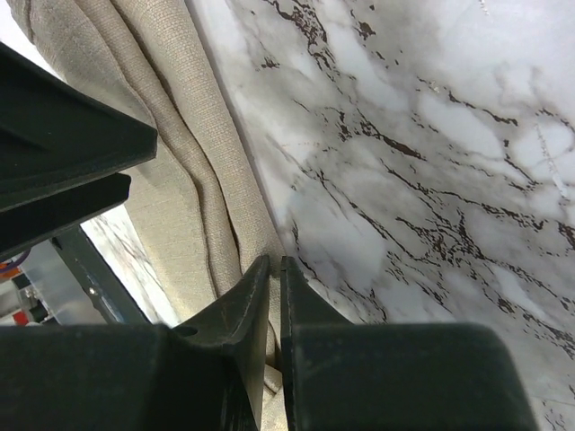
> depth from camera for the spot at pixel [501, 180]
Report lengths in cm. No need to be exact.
9 cm from the camera.
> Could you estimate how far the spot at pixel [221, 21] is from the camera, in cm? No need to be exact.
About 12 cm.
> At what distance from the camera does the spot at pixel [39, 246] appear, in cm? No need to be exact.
Maybe 52 cm.
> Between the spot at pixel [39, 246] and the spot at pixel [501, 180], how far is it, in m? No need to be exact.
About 0.61 m apart.
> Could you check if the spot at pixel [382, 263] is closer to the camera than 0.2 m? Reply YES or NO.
YES
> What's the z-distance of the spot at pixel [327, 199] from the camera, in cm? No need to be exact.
It's roughly 13 cm from the lens.
